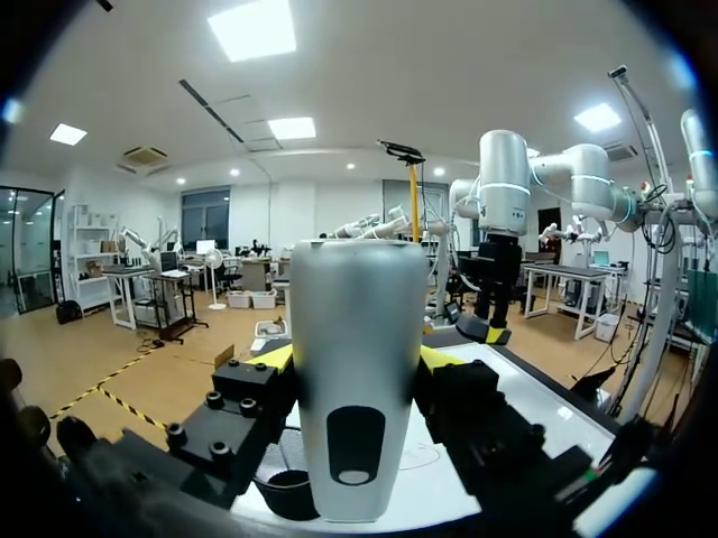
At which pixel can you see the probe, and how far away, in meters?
[357, 382], 0.075 meters

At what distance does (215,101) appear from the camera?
175.9 centimetres

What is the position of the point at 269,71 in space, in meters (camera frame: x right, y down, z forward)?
(-0.793, -1.702, 1.497)

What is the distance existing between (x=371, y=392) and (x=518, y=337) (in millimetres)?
2942

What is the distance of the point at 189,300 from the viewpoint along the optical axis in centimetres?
327.0

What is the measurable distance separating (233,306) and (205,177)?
2.828 metres

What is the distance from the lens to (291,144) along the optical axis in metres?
3.313

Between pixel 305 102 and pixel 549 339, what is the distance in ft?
12.684

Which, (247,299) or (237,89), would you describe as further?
(247,299)

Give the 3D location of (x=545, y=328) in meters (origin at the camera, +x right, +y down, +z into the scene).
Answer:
(2.435, 0.881, 2.283)

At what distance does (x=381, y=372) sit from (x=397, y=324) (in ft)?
0.061

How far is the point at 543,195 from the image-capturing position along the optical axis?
4.758m

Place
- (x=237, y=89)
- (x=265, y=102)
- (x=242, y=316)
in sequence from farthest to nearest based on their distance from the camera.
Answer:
1. (x=242, y=316)
2. (x=265, y=102)
3. (x=237, y=89)

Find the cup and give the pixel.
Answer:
(286, 493)

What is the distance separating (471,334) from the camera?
1.196 ft

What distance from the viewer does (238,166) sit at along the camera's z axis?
3.760 meters

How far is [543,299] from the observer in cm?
352.7

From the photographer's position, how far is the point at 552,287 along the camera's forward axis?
168.82 inches
